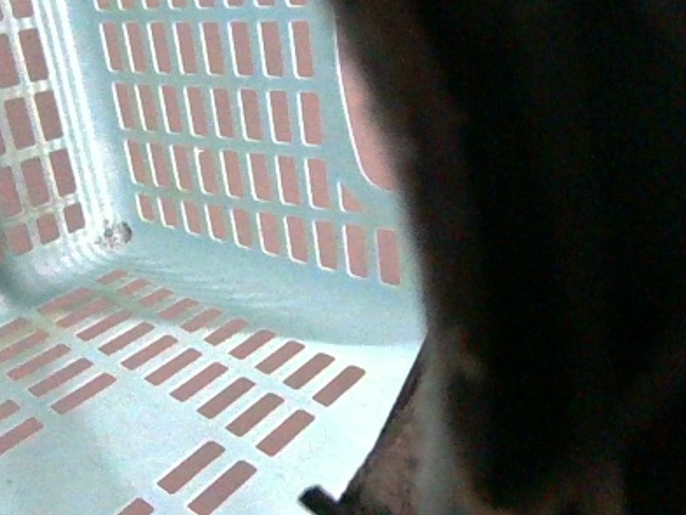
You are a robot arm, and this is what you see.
Q: depth of pixel (2, 21)
A: 29.2 centimeters
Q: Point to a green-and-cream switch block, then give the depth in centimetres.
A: no green-and-cream switch block in view
Q: Report the depth value at the basket at (107, 175).
A: 34.1 centimeters
